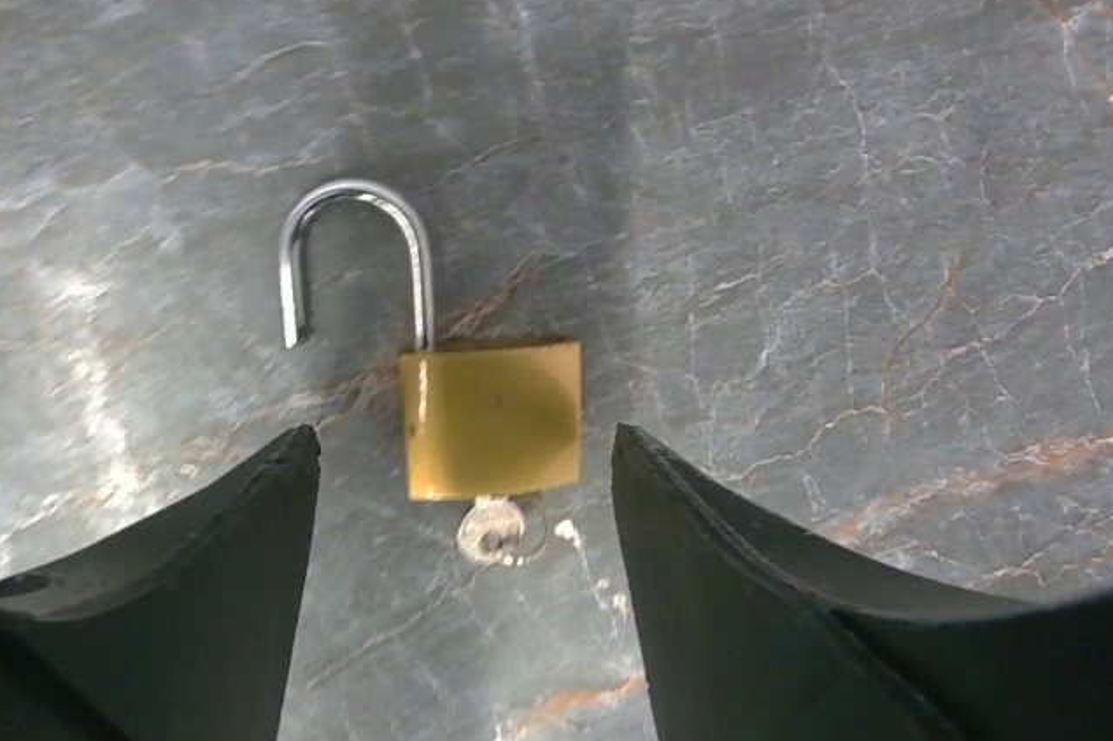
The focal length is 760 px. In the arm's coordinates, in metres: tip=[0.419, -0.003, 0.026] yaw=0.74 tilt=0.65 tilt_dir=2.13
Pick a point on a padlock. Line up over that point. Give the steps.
Padlock: pixel (493, 391)
Where the gripper would land: (463, 436)
Offset right in the image ~ 0.007 m
Offset up in the image ~ 0.009 m
Image right, in the arm's axes = (cos(yaw), sin(yaw)) = (cos(0.74), sin(0.74)) = (0.738, 0.674)
Image up, in the arm's axes = (-sin(yaw), cos(yaw)) = (-0.674, 0.738)
Move = offset right * image right + offset up * image up = 0.007 * (0.738, 0.674) + 0.009 * (-0.674, 0.738) = (-0.001, 0.011) m
Goal = tip + move = (0.419, -0.003) + (-0.001, 0.011) = (0.418, 0.008) m
Distance to move = sqrt((-0.001)**2 + 0.011**2) = 0.011 m
Lined up before moving (within 0.02 m)? 0.011 < 0.02, so yes
